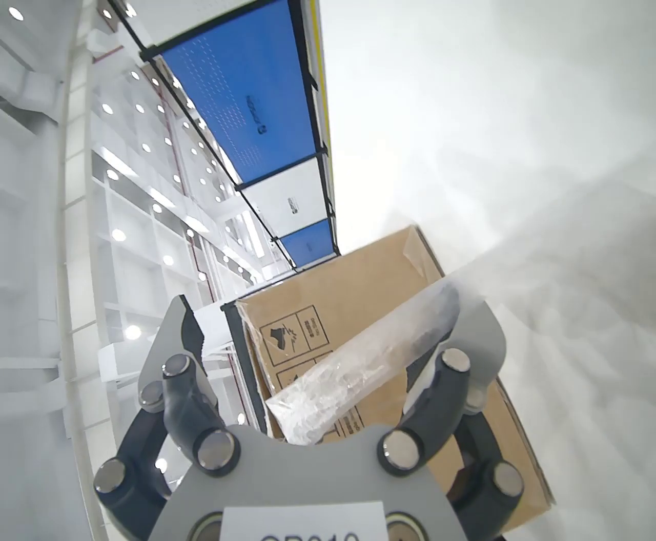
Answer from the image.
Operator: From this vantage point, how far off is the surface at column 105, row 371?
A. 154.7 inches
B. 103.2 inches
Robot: B
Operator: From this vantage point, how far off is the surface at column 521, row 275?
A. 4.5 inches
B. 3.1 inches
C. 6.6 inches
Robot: A
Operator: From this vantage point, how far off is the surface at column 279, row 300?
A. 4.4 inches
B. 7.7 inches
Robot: B
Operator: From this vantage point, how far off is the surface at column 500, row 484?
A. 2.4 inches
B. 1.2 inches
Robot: A
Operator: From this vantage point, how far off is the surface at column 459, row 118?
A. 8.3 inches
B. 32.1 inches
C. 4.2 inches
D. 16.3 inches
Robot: C
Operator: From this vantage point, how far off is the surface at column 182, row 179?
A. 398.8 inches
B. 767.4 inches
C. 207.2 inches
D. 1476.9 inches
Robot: C
